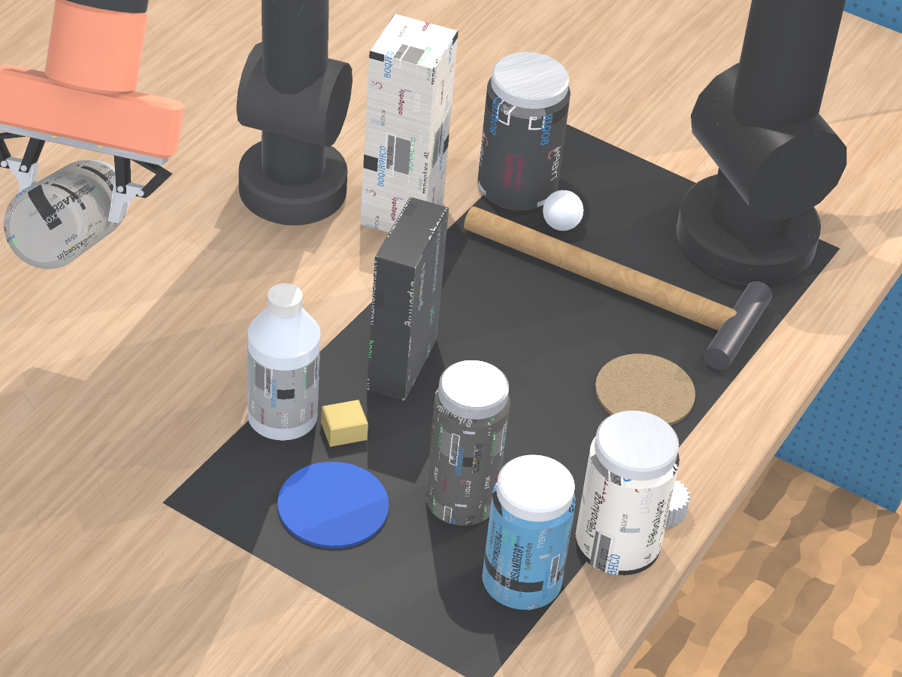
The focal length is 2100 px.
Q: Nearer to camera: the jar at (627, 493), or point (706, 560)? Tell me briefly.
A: The jar at (627, 493), I think.
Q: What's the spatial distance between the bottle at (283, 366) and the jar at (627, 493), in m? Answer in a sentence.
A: It's about 0.33 metres.
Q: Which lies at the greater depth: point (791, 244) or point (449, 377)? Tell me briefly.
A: Farther: point (791, 244)
